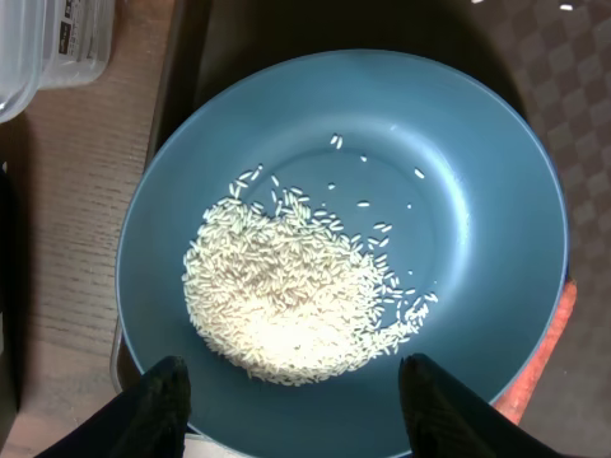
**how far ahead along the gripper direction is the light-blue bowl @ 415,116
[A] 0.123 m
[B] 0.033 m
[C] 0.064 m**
A

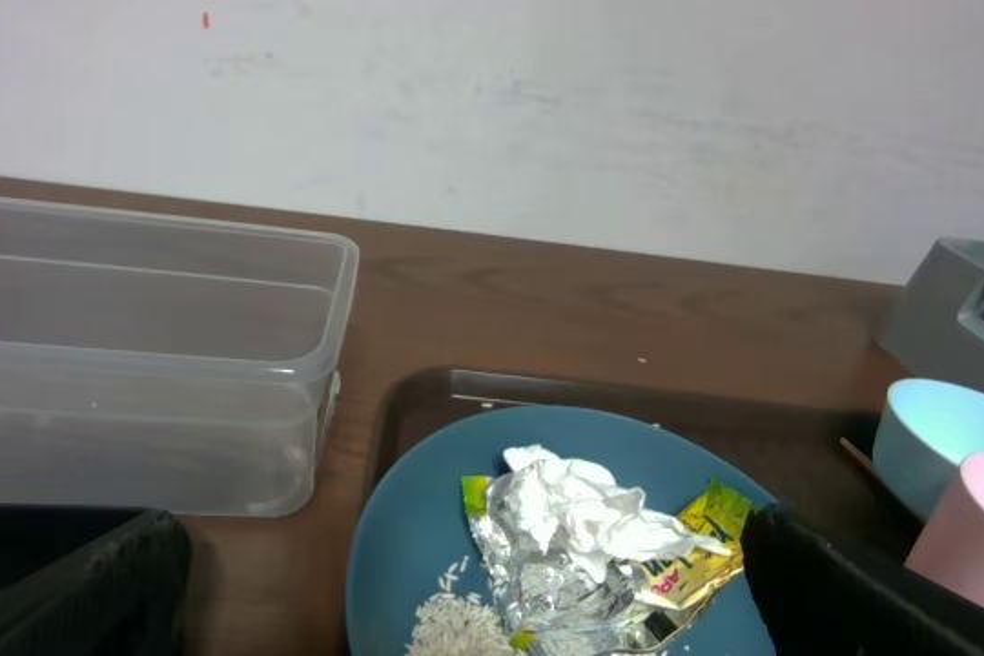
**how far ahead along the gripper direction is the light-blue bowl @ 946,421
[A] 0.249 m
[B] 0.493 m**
A

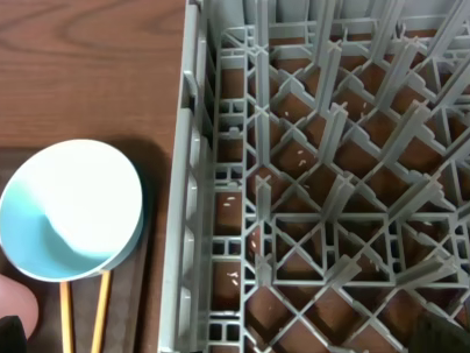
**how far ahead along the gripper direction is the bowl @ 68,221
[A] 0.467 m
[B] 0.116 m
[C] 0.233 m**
C

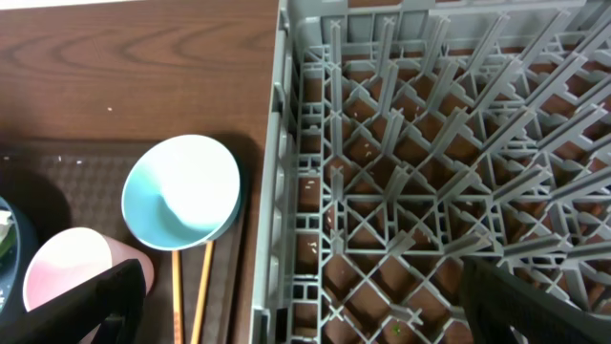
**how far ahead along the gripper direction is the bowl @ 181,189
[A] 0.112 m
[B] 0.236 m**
B

